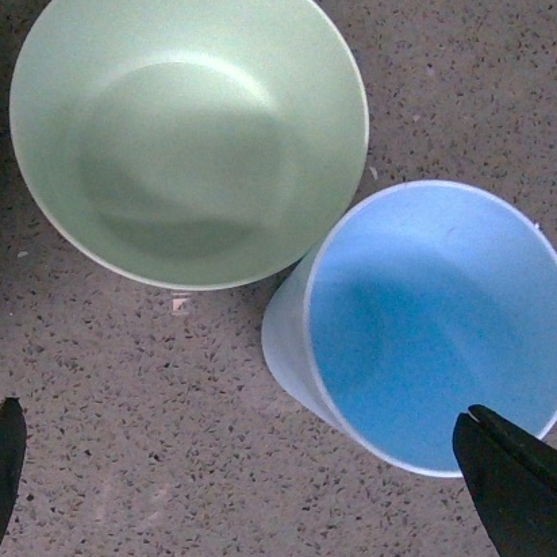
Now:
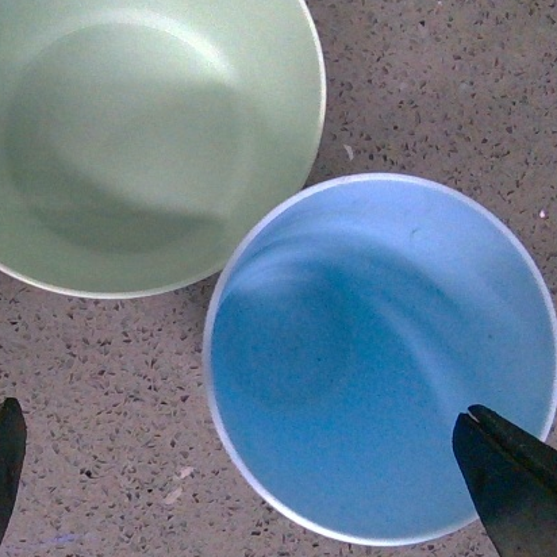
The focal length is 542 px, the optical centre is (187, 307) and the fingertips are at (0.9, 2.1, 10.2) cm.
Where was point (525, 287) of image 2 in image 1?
[548, 275]
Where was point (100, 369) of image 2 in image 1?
[166, 362]
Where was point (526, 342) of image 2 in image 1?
[549, 325]
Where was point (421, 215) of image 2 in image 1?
[457, 215]
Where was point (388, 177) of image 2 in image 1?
[432, 183]
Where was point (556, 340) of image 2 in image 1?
out of view
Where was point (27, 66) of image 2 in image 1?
[100, 97]
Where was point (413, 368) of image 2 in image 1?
[444, 352]
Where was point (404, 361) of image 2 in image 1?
[435, 347]
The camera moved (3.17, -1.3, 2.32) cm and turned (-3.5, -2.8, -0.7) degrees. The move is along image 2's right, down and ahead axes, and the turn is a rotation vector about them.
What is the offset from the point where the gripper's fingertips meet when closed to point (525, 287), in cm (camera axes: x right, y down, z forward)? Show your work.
In image 1: (548, 275)
Lens distortion: small
With the camera's turn undone = (548, 275) rotated by (3.5, 2.8, 0.7) degrees = (590, 245)
Parallax in x = 590 − 525 = 65 px
Pixels from centre = 590 − 187 = 403 px
Depth = (focal length × move right − pixels from centre × move ahead) ÷ parallax = (542 × 3.17 − 403 × 2.32) ÷ 65 = (1718.14 − 934.96) ÷ 65 = 783.18 ÷ 65 = 12.0 cm
Right of the camera = (x − centre x) × depth ÷ focal length = (525 − 187) × 12.0 ÷ 542 = 7.5 cm
Down from the camera = (y − centre y) × depth ÷ focal length = (287 − 307) × 12.0 ÷ 542 = -0.4 cm
From the fingertips = (right, down, depth) − fingertips = (7.5, -0.4, 12.0) − (0.9, 2.1, 10.2) = (6.6, -2.5, 1.8) cm
Between the fingers? no
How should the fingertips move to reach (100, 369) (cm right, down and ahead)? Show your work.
In image 1: (166, 362)
Lens distortion: small
With the camera's turn undone = (166, 362) rotated by (3.5, 2.8, 0.7) degrees = (192, 329)
Parallax in x = 192 − 100 = 92 px
Pixels from centre = 192 − 187 = 5 px
Depth = (focal length × move right − pixels from centre × move ahead) ÷ parallax = (542 × 3.17 − 5 × 2.32) ÷ 92 = (1718.14 − 11.6) ÷ 92 = 1706.54 ÷ 92 = 18.5 cm
Right of the camera = (x − centre x) × depth ÷ focal length = (100 − 187) × 18.5 ÷ 542 = -3.0 cm
Down from the camera = (y − centre y) × depth ÷ focal length = (369 − 307) × 18.5 ÷ 542 = 2.1 cm
From the fingertips = (right, down, depth) − fingertips = (-3.0, 2.1, 18.5) − (0.9, 2.1, 10.2) = (-3.9, 0.0, 8.3) cm
Between the fingers? no
